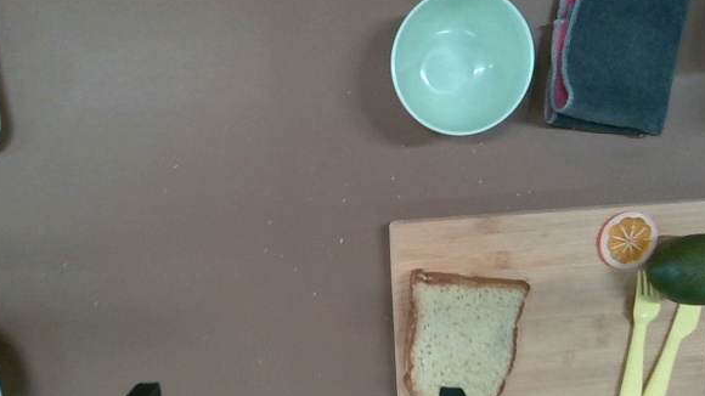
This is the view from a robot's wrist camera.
Question: Panning which way, right or left, would be a mistake if you want the green bowl at 462,54 centred in the shot?
Answer: Left

Question: Want the bread at 460,343 farther from the image centre? Push it from which side, right or left?
Answer: Left

Question: Which of the image's two halves, right or left, should you print if you want the part of the wooden cutting board at 576,318 out of the print?
Answer: Left

